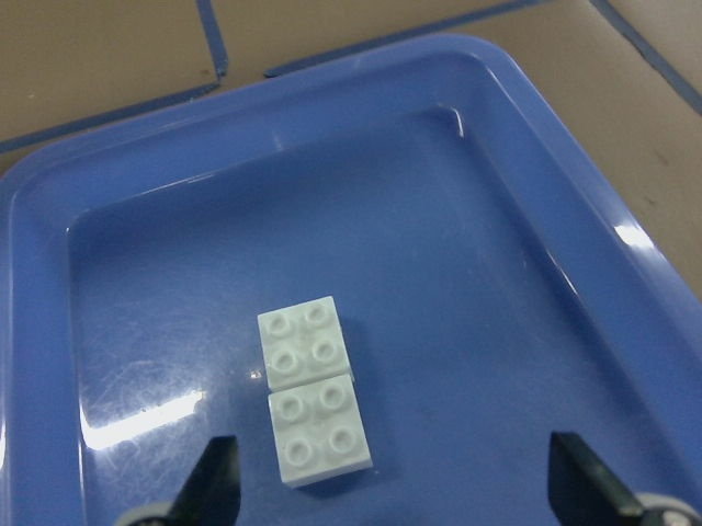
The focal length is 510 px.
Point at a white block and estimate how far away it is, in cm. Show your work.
Location: (315, 416)
Opposite edges: (305, 385), (328, 476)
Size in the image = sqrt((328 - 305)^2 + (476 - 385)^2) = 94 px
Physical size: about 3.3 cm
Distance = focal length * physical size / size in the image = 510 * 3.3 / 94 = 17.9 cm
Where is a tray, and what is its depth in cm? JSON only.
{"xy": [406, 181], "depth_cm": 26.4}
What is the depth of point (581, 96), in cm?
28.7
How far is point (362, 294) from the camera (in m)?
0.234
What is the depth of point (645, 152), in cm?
26.3
